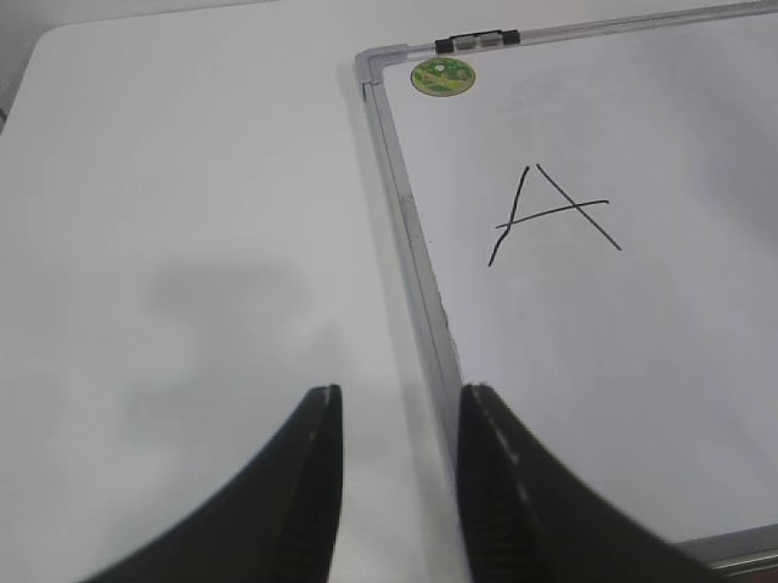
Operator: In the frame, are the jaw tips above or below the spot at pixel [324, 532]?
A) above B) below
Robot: A) above
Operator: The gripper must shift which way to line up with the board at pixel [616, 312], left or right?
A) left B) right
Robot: B) right
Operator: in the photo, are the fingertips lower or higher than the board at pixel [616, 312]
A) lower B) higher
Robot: A) lower
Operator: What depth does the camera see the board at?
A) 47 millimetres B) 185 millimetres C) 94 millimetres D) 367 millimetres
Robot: D) 367 millimetres
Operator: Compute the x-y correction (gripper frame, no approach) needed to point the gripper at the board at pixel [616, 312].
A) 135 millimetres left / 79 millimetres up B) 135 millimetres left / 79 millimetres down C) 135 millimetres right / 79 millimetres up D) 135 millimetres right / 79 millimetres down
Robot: D) 135 millimetres right / 79 millimetres down
